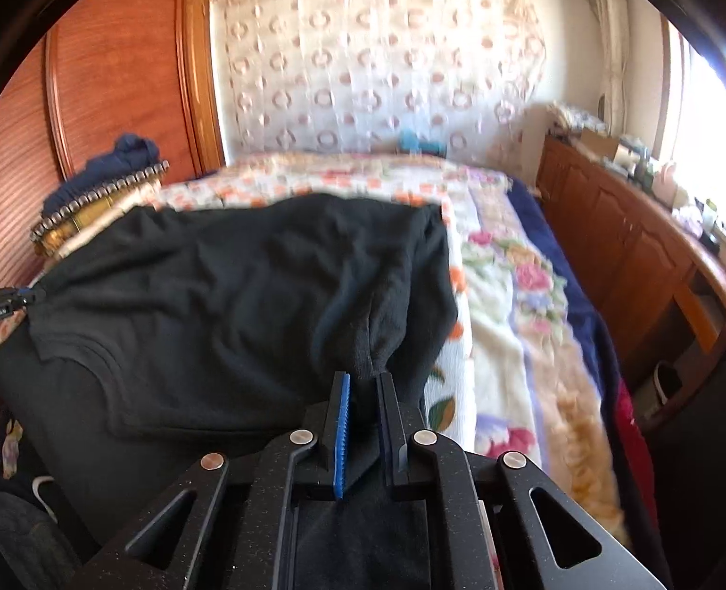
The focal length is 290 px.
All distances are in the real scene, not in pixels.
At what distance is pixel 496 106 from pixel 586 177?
0.77 meters

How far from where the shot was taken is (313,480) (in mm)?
61

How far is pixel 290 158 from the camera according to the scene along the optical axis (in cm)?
132.7

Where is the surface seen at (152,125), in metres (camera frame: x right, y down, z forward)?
(-0.875, -0.727, 0.826)

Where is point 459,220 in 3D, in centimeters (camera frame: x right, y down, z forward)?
(30.1, -23.3, 85.8)

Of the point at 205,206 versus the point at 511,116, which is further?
the point at 511,116

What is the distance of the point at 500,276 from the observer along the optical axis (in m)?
0.66

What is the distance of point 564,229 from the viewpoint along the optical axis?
1379mm

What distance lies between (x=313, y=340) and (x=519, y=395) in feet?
1.38

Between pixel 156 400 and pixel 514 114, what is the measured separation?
215.5 cm

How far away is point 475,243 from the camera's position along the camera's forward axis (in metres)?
0.76

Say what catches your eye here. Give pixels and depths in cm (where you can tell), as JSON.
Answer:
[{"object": "floral blanket", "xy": [519, 294], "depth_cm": 61.7}, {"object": "wooden cabinet", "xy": [623, 242]}]

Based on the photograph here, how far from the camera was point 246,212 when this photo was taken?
0.938 feet

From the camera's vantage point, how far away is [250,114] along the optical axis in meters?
1.79

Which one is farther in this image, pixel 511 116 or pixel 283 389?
pixel 511 116

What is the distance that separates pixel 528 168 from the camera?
1699 millimetres

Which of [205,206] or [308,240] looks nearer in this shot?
[308,240]

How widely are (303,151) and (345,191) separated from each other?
190.4cm
